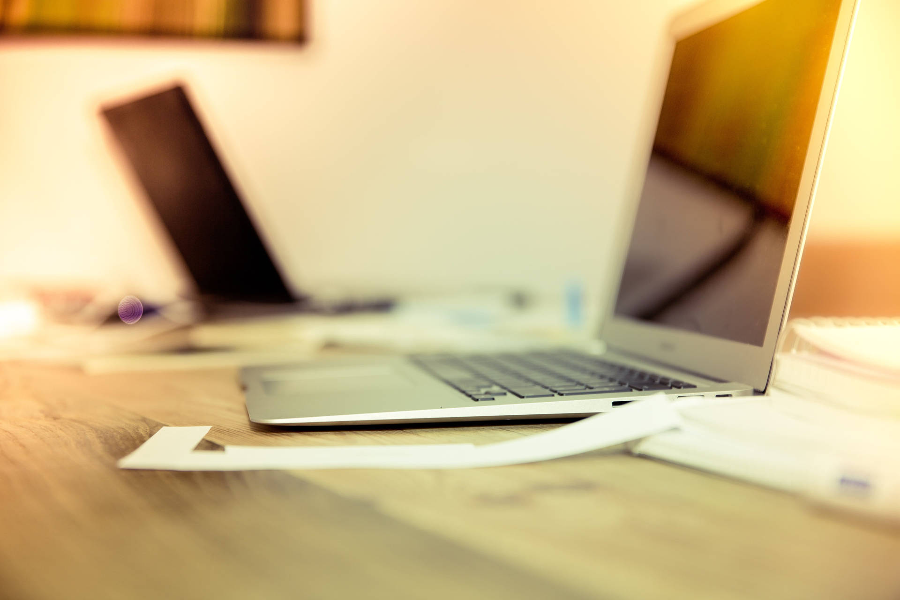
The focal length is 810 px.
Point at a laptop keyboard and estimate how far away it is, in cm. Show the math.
Location: (540, 374)
Opposite edges: (410, 358), (694, 385)
Apparent size = sqrt((694 - 410)^2 + (385 - 358)^2) = 285 px
Actual size: about 13.6 cm
Depth = focal length * actual size / apparent size = 810 * 13.6 / 285 = 38.7 cm
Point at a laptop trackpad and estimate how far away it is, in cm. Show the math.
Location: (333, 379)
Opposite edges: (263, 381), (408, 379)
Apparent size = sqrt((408 - 263)^2 + (381 - 379)^2) = 145 px
Actual size: about 7.4 cm
Depth = focal length * actual size / apparent size = 810 * 7.4 / 145 = 41.3 cm
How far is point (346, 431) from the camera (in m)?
0.326
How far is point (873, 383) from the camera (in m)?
0.301
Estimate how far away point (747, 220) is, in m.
0.395
